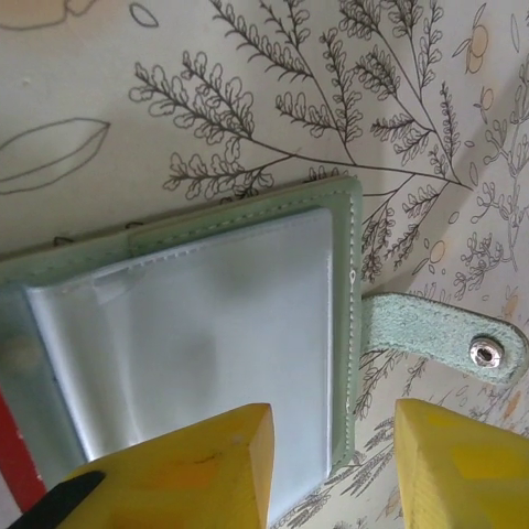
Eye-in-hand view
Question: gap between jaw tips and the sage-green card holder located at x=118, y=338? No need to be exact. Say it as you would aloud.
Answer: forty-eight millimetres

